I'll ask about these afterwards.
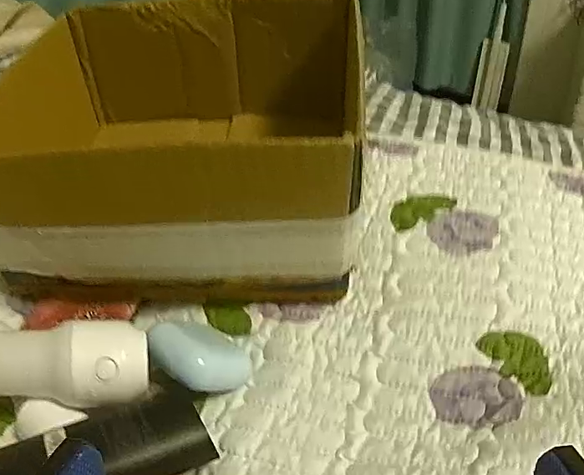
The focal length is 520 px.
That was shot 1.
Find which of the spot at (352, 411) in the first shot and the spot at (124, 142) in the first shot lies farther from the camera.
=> the spot at (124, 142) in the first shot
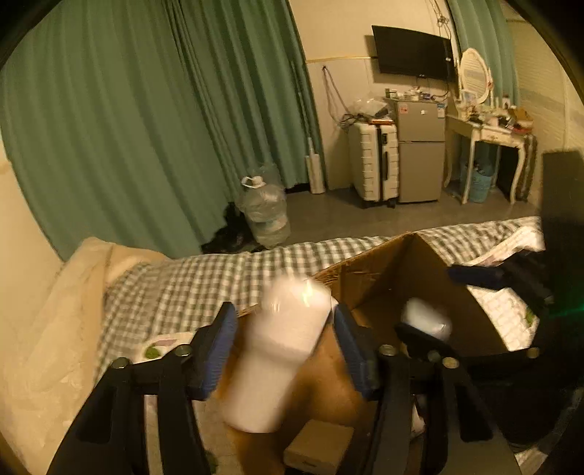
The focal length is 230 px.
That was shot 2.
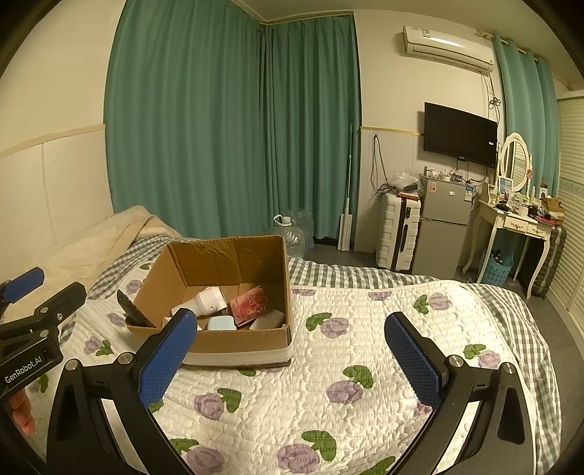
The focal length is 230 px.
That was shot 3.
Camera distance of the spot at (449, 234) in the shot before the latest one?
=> 31.9 centimetres
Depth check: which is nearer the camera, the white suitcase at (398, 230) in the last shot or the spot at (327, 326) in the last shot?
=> the spot at (327, 326) in the last shot
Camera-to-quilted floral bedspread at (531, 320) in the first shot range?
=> 26.1 centimetres
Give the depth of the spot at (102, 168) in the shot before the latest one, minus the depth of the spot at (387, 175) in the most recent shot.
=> -107.9 centimetres
